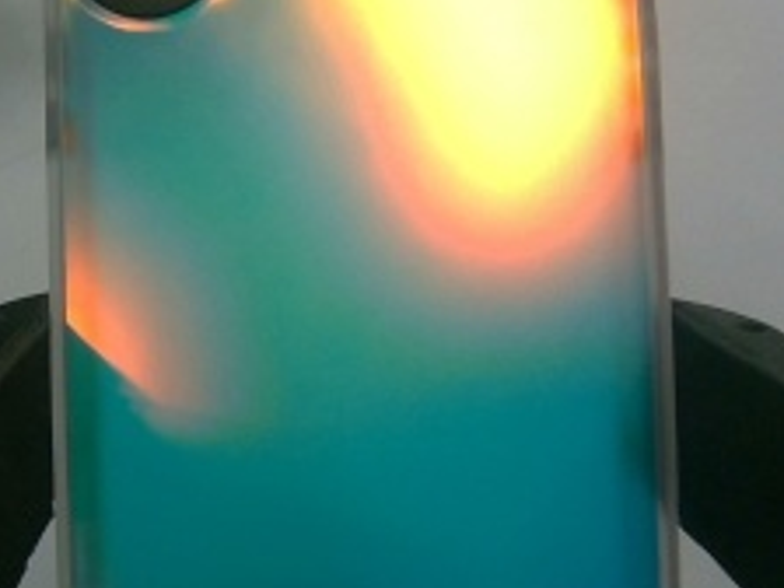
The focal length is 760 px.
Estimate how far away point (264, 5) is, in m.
0.077
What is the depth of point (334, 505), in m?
0.078
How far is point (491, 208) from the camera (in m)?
0.079
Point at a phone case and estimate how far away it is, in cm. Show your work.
Pixel: (358, 341)
Endpoints: (54, 307), (667, 301)
Apparent size = √((667 − 54)² + (307 − 301)²) = 613 px
Real size ≈ 6.5 cm
Distance = focal length × real size / apparent size = 760 × 6.5 / 613 = 8.1 cm
